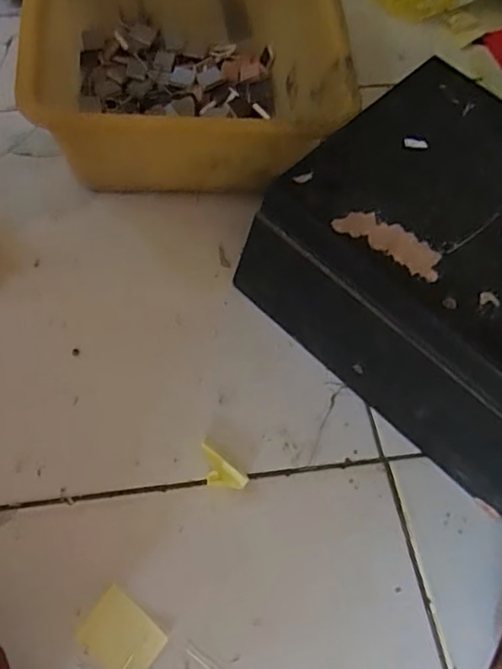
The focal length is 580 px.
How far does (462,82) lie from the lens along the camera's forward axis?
19.13 inches

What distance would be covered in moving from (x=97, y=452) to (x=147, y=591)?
4.13 inches

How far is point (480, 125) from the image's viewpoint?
0.466m

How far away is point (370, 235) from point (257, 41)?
326 millimetres

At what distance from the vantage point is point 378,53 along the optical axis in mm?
703

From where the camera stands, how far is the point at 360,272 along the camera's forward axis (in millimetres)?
402

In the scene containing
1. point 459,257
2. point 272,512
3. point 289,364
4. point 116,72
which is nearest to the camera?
point 459,257

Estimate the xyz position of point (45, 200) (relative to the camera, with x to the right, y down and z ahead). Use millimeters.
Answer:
(-193, -125, 514)

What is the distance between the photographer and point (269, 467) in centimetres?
46.2

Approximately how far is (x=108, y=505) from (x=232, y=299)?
20.1 centimetres

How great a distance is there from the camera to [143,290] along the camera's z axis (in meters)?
0.497

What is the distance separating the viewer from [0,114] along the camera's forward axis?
0.553 m

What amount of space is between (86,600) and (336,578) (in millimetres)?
180

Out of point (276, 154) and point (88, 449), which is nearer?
point (88, 449)

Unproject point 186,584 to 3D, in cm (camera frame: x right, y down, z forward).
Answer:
(-4.9, 17.7, 41.6)

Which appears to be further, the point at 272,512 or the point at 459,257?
the point at 272,512

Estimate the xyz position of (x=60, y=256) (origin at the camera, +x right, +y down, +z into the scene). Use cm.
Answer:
(-17.2, -7.0, 49.6)

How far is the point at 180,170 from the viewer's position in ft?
1.642

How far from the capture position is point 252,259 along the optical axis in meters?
0.469

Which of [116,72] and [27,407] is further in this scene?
[116,72]

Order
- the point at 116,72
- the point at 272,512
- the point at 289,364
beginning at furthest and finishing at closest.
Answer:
the point at 116,72 → the point at 289,364 → the point at 272,512

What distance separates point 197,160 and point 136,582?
33.4cm

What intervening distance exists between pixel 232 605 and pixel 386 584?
112 mm
